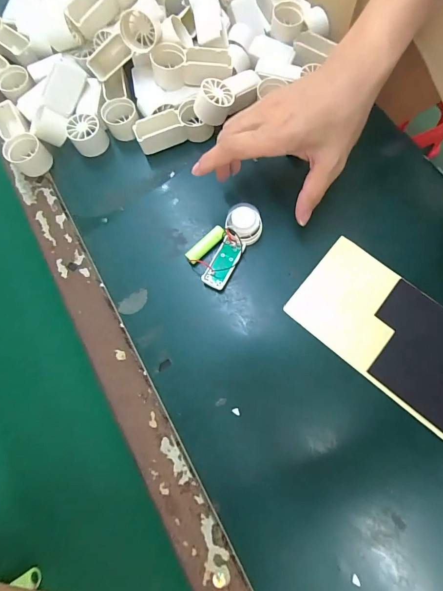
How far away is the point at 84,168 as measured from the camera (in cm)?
39.8

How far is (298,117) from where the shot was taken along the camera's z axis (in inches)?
10.14

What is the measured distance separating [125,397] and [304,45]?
45.1cm

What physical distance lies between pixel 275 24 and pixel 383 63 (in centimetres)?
20.9

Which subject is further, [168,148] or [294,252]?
[168,148]

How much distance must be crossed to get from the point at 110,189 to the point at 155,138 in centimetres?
8.1

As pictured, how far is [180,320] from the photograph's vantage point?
350 millimetres

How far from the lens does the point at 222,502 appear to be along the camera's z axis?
12.48 inches

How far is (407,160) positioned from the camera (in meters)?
0.370

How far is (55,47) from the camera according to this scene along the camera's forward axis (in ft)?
1.270

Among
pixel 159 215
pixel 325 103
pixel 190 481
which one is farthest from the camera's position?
pixel 159 215

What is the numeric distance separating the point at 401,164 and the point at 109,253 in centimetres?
35.9

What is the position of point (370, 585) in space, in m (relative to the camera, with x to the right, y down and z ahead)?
(0.123, 0.234, 0.291)

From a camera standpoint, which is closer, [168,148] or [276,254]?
[276,254]

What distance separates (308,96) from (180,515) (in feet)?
1.236

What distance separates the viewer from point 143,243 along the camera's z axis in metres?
0.372

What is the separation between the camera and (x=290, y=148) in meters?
0.268

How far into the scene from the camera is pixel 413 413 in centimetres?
31.1

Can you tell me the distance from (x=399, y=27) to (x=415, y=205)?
0.189m

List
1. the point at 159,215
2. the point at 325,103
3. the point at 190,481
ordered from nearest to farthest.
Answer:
the point at 325,103 < the point at 190,481 < the point at 159,215

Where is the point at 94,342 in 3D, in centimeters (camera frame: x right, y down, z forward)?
(-12.8, 4.4, 35.2)

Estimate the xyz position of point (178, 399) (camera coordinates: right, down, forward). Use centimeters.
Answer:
(-4.0, 9.7, 33.4)
